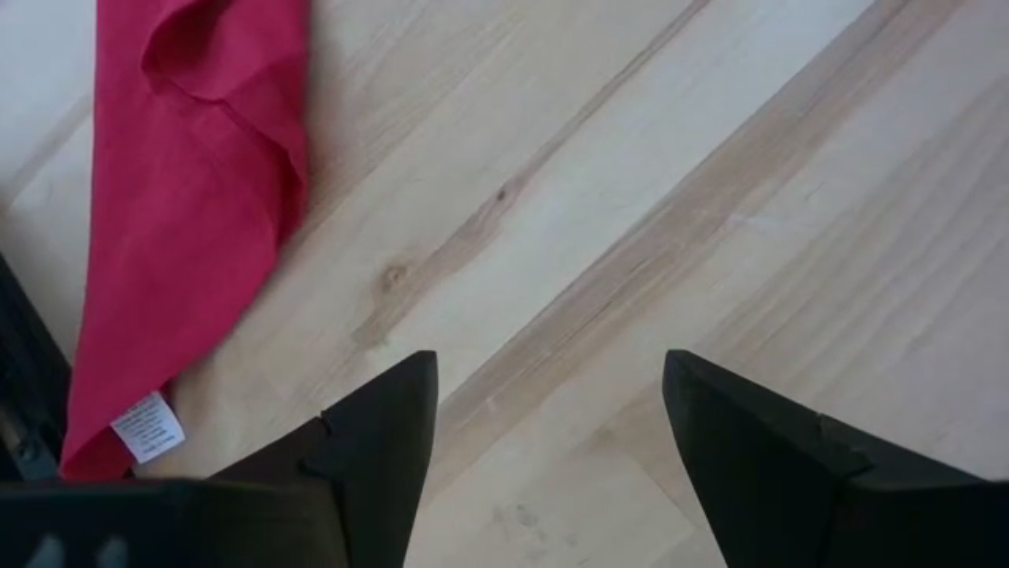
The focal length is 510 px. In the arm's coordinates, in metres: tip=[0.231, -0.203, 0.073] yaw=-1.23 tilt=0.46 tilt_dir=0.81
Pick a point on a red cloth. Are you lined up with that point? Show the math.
Red cloth: at (201, 171)
Spot straight below the gripper: (587, 352)
Offset right in the image ≈ -0.173 m
Offset up in the image ≈ 0.080 m
Image right, in the arm's axes = (cos(yaw), sin(yaw)) = (cos(-1.23), sin(-1.23)) = (0.334, -0.942)
Image up, in the arm's axes = (-sin(yaw), cos(yaw)) = (0.942, 0.334)
Move = offset right · image right + offset up · image up = -0.173 · (0.334, -0.942) + 0.080 · (0.942, 0.334) = (0.018, 0.190) m
New position = tip + move = (0.231, -0.203) + (0.018, 0.190) = (0.249, -0.013) m
Length of the move = √(0.018² + 0.190²) = 0.191 m
Lined up (within 0.02 m)? 0.191 ≥ 0.02, so no
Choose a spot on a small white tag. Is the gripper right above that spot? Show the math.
Small white tag: at (148, 428)
Spot straight below the gripper: (587, 352)
Offset right in the image ≈ -0.203 m
Offset up in the image ≈ -0.037 m
Image right, in the arm's axes = (cos(yaw), sin(yaw)) = (cos(-1.23), sin(-1.23)) = (0.334, -0.942)
Image up, in the arm's axes = (-sin(yaw), cos(yaw)) = (0.942, 0.334)
Move = offset right · image right + offset up · image up = -0.203 · (0.334, -0.942) + (-0.037) · (0.942, 0.334) = (-0.103, 0.179) m
New position = tip + move = (0.231, -0.203) + (-0.103, 0.179) = (0.128, -0.024) m
Length of the move = √((-0.103)² + 0.179²) = 0.207 m
Lined up (within 0.02 m)? 0.207 ≥ 0.02, so no
